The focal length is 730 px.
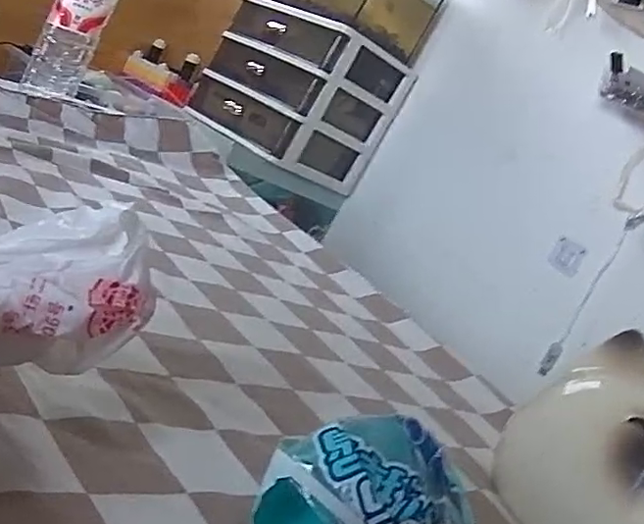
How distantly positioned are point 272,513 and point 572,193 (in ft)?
3.528

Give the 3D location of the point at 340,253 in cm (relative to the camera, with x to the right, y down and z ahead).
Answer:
(3.7, -1.7, 147.0)

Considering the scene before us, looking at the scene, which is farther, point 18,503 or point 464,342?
point 464,342

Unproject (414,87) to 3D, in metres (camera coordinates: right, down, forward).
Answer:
(0.186, -0.352, 1.429)

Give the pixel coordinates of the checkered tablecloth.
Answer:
(46, 168)

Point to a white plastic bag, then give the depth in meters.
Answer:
(66, 295), 0.196 meters

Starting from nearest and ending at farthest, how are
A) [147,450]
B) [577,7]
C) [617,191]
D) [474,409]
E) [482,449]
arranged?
[147,450] < [482,449] < [474,409] < [617,191] < [577,7]

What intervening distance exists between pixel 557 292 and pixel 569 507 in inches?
33.91

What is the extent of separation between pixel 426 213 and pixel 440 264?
0.105m

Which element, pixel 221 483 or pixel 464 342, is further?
pixel 464 342

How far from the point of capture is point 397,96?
1.423 meters

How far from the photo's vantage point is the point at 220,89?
4.710 feet

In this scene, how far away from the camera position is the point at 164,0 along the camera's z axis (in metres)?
1.622

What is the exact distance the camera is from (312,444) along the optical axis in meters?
0.210

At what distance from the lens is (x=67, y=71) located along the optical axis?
0.711 meters

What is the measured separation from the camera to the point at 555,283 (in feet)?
3.813

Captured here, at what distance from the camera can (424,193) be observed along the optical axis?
1367mm

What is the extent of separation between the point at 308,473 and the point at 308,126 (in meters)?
1.160

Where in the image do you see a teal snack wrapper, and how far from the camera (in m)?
[370, 492], 0.203 m

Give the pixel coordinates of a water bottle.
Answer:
[80, 11]

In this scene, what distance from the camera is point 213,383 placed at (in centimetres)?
32.5
